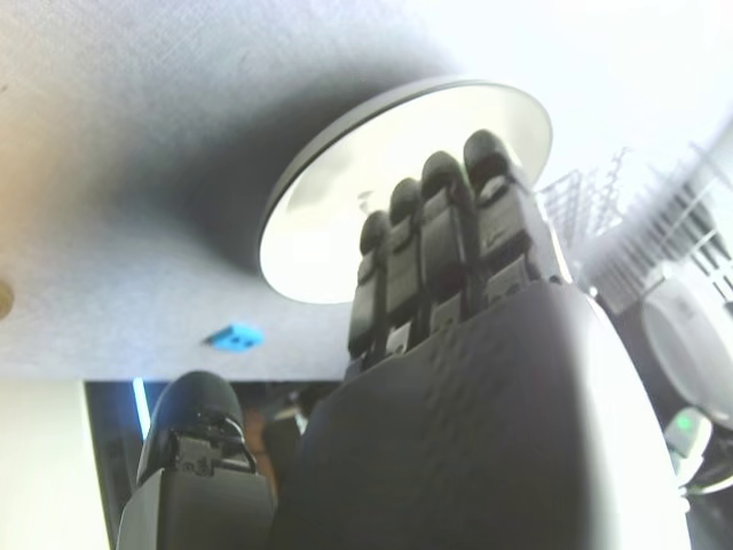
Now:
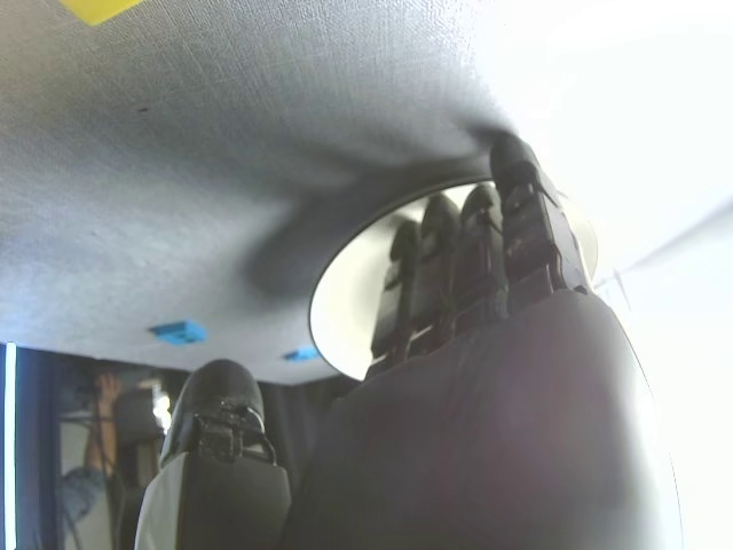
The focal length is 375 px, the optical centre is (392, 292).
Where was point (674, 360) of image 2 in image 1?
out of view
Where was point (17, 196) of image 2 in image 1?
out of view
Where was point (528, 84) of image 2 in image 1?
out of view
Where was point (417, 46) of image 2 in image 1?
out of view
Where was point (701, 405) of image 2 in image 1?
out of view
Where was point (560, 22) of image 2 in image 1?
out of view
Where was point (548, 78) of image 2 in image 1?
out of view
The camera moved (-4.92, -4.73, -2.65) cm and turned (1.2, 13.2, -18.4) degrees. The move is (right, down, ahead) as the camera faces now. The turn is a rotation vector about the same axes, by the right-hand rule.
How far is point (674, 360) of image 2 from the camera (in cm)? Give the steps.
Match in image 1: out of view, so can't triangulate
Depth by eye ≈ 51.6 cm
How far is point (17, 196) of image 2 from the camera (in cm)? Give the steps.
Match in image 1: out of view, so can't triangulate
Depth by eye ≈ 12.3 cm
